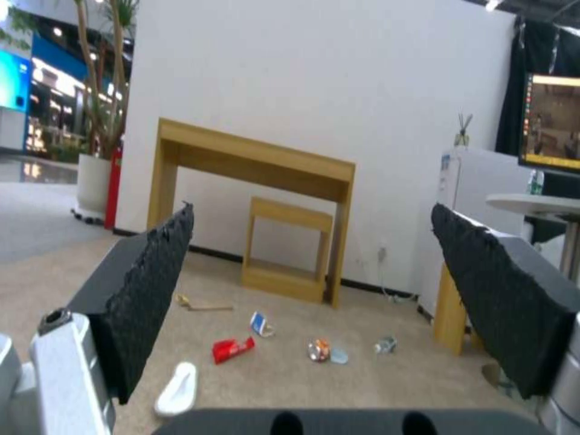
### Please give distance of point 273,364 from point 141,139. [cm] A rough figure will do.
Around 198 cm

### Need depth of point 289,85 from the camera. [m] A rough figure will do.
Around 2.49 m

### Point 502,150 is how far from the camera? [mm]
Around 2582 mm

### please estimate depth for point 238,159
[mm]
Around 2022 mm

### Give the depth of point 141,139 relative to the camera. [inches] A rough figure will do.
Around 97 in

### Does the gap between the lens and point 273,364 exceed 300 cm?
No

